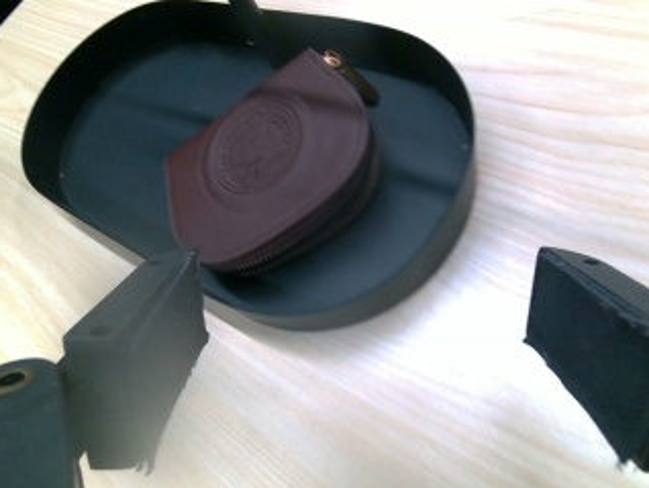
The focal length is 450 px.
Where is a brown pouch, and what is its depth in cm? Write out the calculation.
Position in the image: (274, 172)
Opposite edges: (187, 244), (363, 108)
Size in the image = √((363 − 187)² + (244 − 108)²) = 222 px
True size ≈ 10.0 cm
Depth = focal length × true size ÷ size in the image = 450 × 10.0 ÷ 222 = 20.3 cm
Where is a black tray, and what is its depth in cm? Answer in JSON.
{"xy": [160, 72], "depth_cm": 31.3}
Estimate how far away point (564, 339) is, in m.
0.09
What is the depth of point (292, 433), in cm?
18.2
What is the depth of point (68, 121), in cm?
32.0
